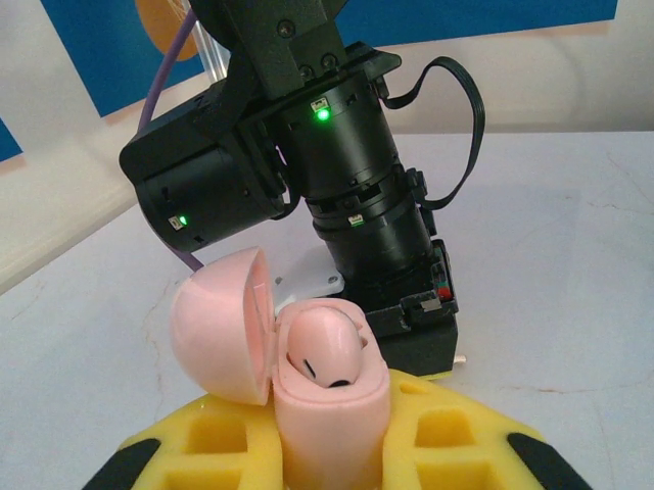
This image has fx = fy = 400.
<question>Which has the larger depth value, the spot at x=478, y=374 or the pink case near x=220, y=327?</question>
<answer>The spot at x=478, y=374</answer>
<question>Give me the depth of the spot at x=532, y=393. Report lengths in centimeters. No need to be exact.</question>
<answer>Approximately 26cm</answer>
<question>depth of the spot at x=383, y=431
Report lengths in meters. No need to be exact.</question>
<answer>Approximately 0.06m</answer>
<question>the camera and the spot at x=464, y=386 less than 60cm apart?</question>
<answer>Yep</answer>
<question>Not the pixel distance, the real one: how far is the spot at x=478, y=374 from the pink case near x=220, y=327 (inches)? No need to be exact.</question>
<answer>Approximately 10in</answer>
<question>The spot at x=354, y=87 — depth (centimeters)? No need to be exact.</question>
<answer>Approximately 18cm</answer>
